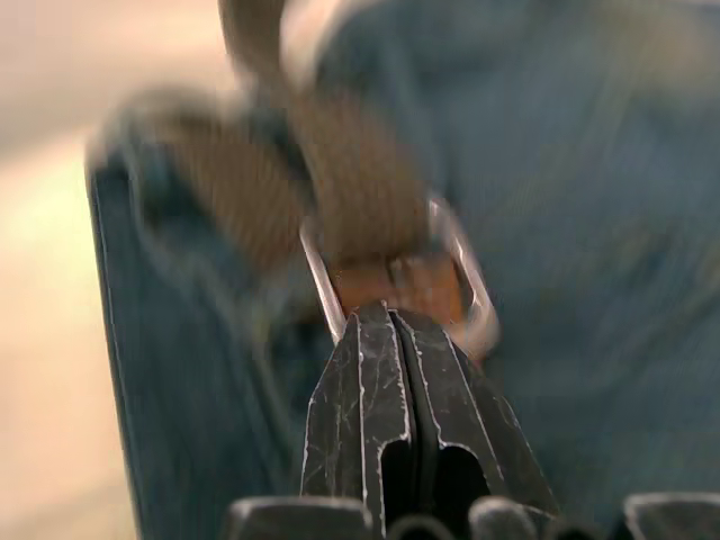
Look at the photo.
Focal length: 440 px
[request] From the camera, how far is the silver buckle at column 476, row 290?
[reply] About 4.7 inches.
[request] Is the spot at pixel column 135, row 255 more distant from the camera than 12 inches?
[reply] No.
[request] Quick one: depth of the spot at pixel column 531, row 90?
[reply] About 8.4 inches.
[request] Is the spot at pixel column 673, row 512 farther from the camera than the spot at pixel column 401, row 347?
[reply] No.
